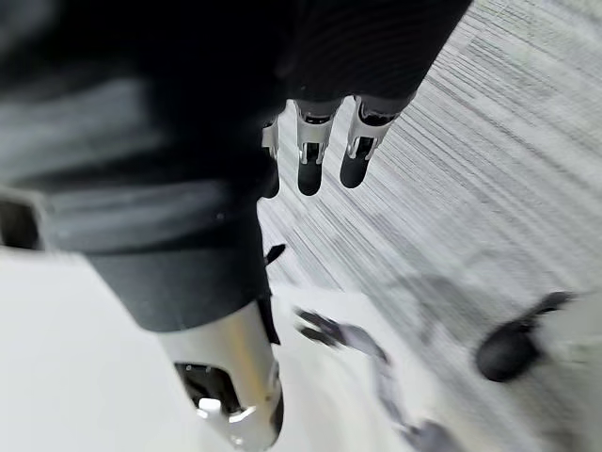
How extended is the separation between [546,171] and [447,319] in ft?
0.99

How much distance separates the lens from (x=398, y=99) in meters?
0.08

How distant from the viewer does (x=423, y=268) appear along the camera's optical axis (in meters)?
0.55

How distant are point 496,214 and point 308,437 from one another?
489 millimetres

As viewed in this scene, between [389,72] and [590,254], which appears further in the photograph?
[590,254]

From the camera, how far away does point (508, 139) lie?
0.50 metres

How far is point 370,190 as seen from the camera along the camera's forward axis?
62.7 cm

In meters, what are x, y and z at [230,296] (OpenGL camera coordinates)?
(-0.016, -0.015, -0.072)

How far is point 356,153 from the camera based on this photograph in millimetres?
150

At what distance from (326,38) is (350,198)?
602 millimetres

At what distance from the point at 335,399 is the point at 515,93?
23.64 inches

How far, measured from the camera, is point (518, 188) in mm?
484

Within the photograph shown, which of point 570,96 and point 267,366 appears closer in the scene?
point 267,366

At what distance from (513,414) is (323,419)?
16.15 inches

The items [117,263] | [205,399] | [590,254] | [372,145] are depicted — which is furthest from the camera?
[590,254]

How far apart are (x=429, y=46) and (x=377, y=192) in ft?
1.88

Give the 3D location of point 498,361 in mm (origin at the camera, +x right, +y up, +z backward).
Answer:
(337, -202, -460)

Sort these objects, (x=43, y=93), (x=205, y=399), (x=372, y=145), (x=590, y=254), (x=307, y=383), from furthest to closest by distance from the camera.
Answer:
(x=590, y=254), (x=307, y=383), (x=372, y=145), (x=205, y=399), (x=43, y=93)

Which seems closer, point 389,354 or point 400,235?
point 389,354

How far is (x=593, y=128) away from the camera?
44.1 centimetres

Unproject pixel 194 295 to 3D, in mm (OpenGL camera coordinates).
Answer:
(-24, -14, -68)

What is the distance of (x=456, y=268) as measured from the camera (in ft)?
1.70

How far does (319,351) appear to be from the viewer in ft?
1.02
